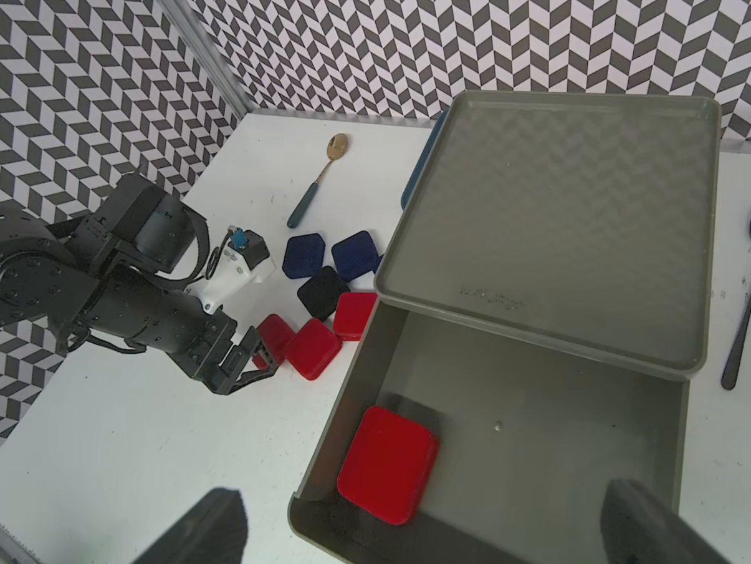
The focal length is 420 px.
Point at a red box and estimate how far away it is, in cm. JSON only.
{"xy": [392, 451], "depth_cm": 27.4}
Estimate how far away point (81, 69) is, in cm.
60.6
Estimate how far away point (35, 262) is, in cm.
29.3
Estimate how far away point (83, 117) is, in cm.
61.9
